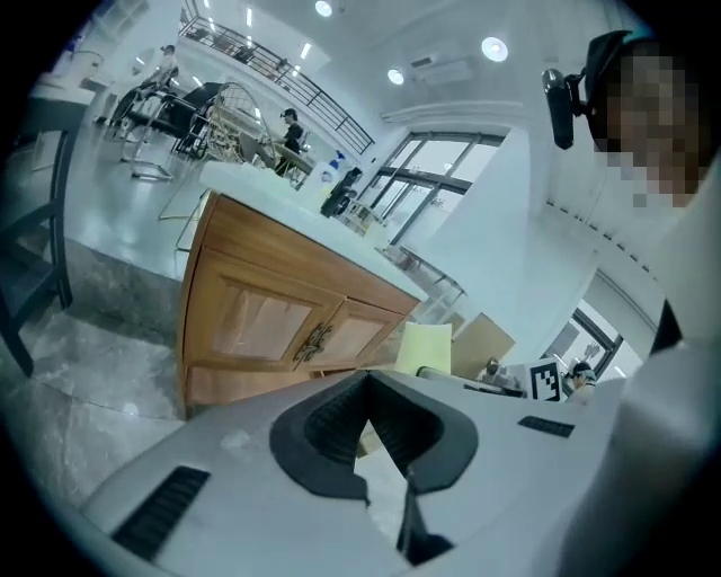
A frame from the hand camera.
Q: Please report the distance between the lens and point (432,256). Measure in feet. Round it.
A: 9ft.
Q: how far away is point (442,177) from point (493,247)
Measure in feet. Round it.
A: 8ft.
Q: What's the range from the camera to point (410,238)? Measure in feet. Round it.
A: 12ft.
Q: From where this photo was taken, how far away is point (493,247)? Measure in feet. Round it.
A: 7ft.
